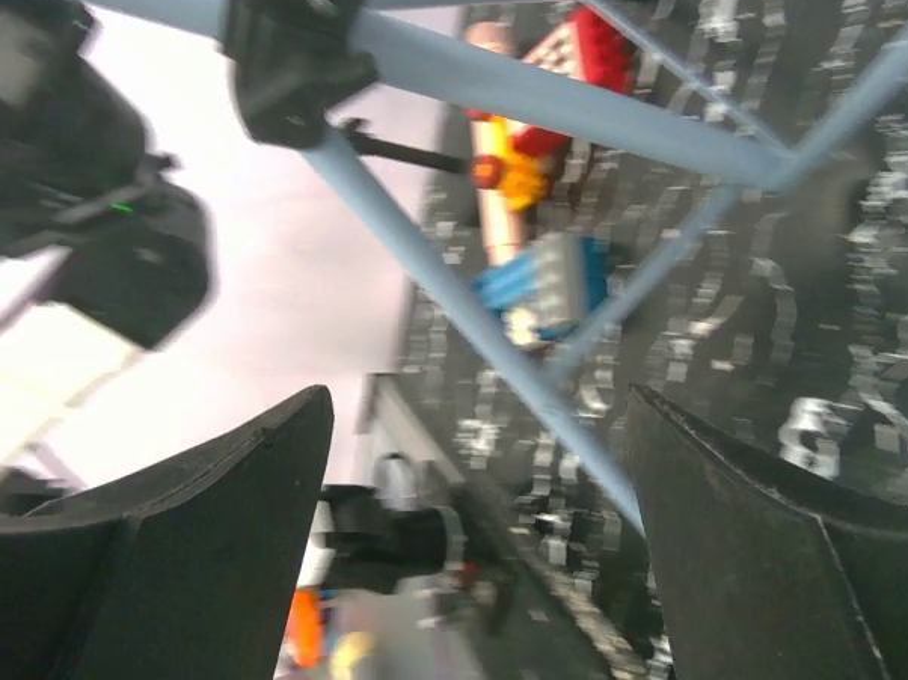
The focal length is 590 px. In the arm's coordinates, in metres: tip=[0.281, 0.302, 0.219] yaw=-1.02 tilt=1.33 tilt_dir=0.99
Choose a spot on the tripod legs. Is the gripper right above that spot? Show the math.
Tripod legs: at (604, 122)
Spot straight below the gripper: (898, 421)
Gap right in the picture ≈ -0.009 m
Gap up in the picture ≈ 0.100 m
Picture right, in the arm's axes = (cos(yaw), sin(yaw)) = (cos(-1.02), sin(-1.02)) = (0.523, -0.852)
Picture up, in the arm's axes = (-sin(yaw), cos(yaw)) = (0.852, 0.523)
Move = gap right × picture right + gap up × picture up = -0.009 × (0.523, -0.852) + 0.100 × (0.852, 0.523) = (0.080, 0.060) m
New position = tip + move = (0.281, 0.302) + (0.080, 0.060) = (0.361, 0.362) m
Length of the move = √(0.080² + 0.060²) = 0.100 m
Lined up (within 0.02 m)? 0.100 ≥ 0.02, so no
